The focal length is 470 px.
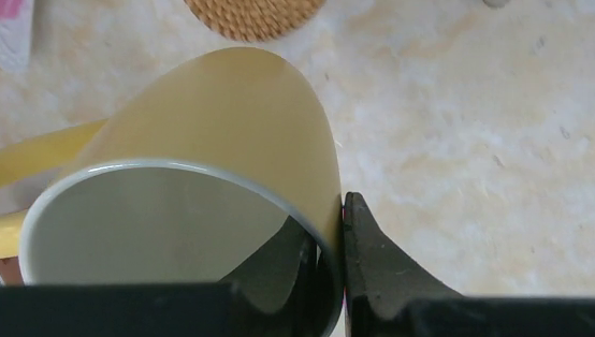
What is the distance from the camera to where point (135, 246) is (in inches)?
6.06

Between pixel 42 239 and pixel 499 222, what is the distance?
24.6 centimetres

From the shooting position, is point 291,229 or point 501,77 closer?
point 291,229

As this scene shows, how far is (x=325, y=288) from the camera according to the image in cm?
11.3

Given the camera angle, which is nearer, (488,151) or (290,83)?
(290,83)

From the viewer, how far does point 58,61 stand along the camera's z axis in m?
0.348

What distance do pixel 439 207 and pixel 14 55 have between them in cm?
30.9

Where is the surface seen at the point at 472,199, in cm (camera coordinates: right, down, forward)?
(10.8, 1.9, 28.0)

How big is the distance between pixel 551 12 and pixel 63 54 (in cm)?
32.3

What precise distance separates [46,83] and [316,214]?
325 millimetres

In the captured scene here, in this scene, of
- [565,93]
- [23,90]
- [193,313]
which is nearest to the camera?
[193,313]

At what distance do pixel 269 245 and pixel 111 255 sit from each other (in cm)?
6.7

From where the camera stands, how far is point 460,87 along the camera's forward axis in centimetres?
25.9

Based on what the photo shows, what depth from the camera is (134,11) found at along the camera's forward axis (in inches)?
12.30

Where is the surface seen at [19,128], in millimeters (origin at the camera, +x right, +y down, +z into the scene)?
(-221, -33, 384)

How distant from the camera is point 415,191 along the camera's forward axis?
291 mm

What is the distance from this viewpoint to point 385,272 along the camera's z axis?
86mm

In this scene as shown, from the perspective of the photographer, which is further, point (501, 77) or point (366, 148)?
point (366, 148)

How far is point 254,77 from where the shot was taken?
0.142m

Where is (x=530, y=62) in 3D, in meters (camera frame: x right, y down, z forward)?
(0.127, -0.058, 0.242)

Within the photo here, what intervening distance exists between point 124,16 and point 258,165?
0.260 m

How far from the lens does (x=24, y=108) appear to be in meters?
0.376

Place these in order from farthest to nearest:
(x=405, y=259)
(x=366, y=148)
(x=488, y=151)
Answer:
(x=366, y=148) > (x=488, y=151) > (x=405, y=259)
